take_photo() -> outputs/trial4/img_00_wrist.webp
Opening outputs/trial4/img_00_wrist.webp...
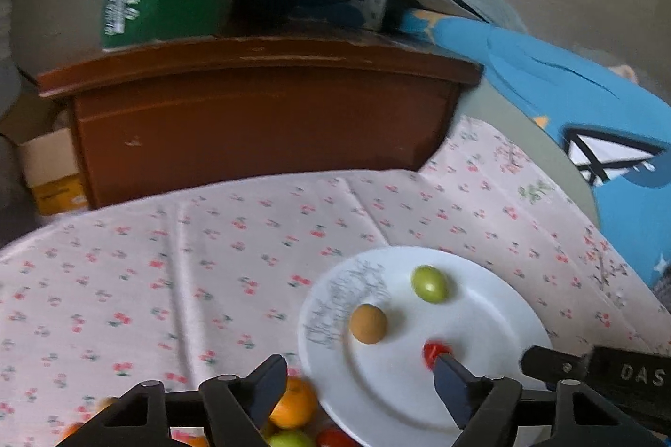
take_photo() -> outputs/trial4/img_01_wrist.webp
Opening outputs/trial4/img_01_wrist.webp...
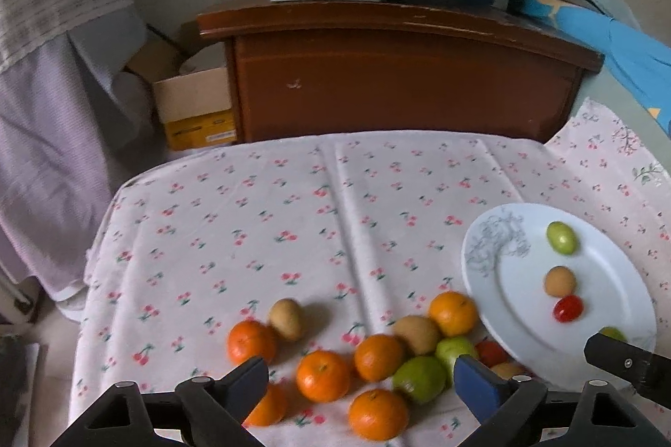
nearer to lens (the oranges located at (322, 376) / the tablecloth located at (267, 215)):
The oranges
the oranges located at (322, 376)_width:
3.5 cm
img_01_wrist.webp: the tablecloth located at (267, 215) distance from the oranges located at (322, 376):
17.4 cm
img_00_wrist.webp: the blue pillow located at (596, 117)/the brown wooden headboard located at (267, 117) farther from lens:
The brown wooden headboard
